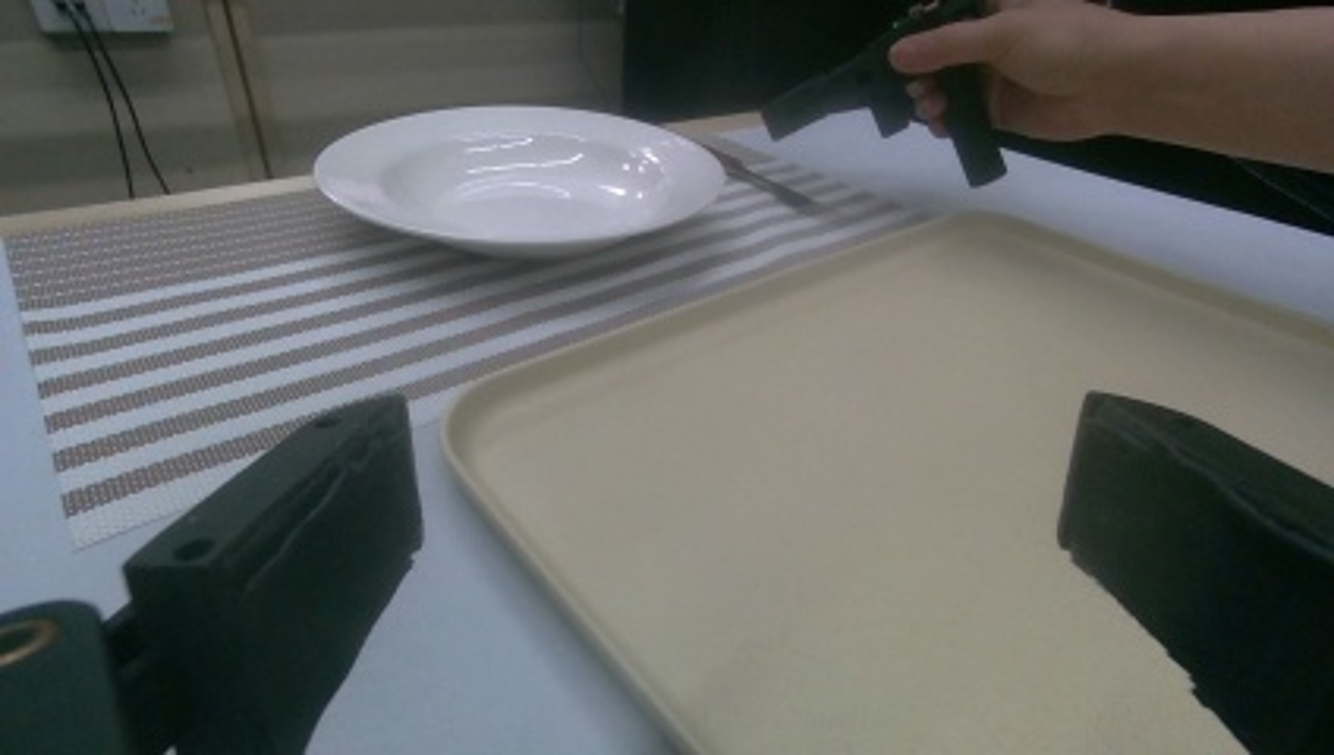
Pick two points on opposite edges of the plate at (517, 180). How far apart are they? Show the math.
True span: about 20.2 cm
Opposite edges: (319, 182), (722, 182)
Span in pixels = 722 - 319 = 403 px
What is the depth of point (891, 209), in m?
0.453
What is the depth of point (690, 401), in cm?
25.7
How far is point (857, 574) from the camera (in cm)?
19.6
